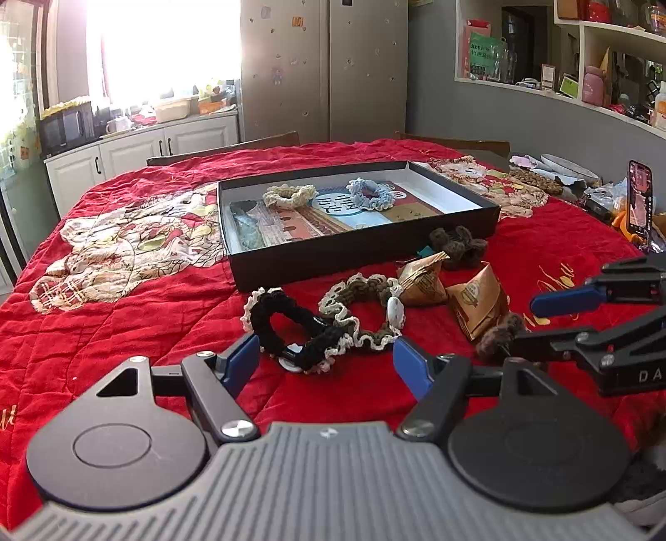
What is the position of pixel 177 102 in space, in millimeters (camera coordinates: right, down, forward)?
(-963, -1026, 1599)

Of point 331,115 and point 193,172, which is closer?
point 193,172

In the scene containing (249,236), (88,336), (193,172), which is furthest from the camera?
(193,172)

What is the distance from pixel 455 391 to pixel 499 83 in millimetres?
1408

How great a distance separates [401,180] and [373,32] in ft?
4.396

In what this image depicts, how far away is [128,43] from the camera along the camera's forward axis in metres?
1.439

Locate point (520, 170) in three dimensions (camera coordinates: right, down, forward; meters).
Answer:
(0.517, -0.255, 0.699)

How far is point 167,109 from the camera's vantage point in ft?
5.148

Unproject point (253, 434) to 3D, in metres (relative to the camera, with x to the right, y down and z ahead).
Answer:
(-0.016, 0.036, 0.056)

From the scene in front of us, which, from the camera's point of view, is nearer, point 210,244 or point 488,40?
point 210,244

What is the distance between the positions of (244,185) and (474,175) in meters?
0.454

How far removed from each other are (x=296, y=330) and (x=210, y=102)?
1.959m

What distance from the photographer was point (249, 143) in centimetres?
86.2

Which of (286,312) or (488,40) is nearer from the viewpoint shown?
(286,312)

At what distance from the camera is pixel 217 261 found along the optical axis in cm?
31.1

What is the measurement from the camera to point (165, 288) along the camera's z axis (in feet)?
0.880

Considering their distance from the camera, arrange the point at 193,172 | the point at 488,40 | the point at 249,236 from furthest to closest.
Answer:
the point at 488,40, the point at 193,172, the point at 249,236

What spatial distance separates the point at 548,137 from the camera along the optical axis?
2.828 ft

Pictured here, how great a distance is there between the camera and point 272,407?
173 mm

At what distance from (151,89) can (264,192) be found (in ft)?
6.826

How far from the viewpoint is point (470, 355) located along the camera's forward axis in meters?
0.200

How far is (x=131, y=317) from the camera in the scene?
233 mm

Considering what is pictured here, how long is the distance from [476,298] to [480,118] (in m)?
1.315
